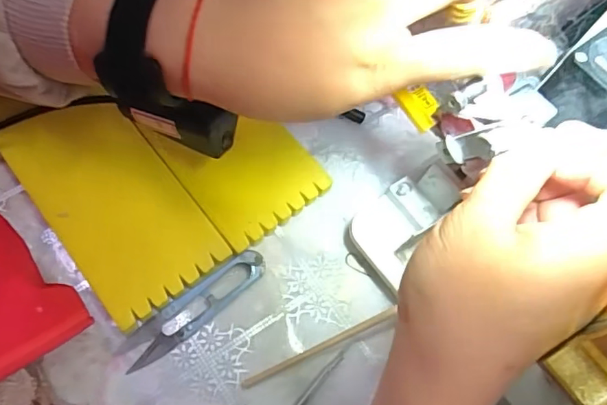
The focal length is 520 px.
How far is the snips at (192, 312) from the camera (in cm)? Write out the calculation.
Opposite edges: (126, 372), (264, 260)
Real size ≈ 10.6 cm
Size in pixels = √((264 - 126)² + (372 - 260)²) = 178 px
Distance = focal length · real size / size in pixels = 520 · 10.6 / 178 = 31.0 cm
